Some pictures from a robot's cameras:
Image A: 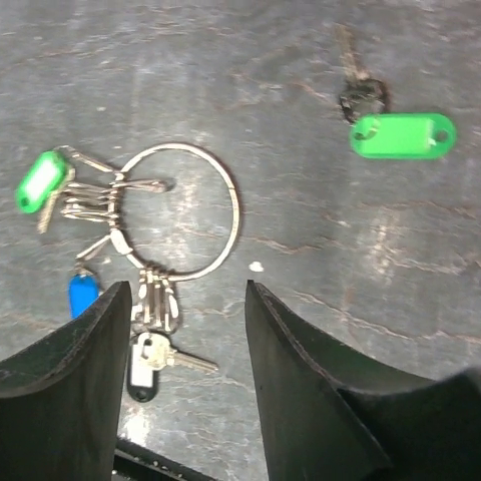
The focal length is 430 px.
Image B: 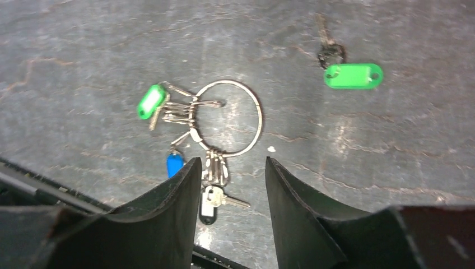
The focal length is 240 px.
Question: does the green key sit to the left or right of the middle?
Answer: left

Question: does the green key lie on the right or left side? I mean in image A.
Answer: left

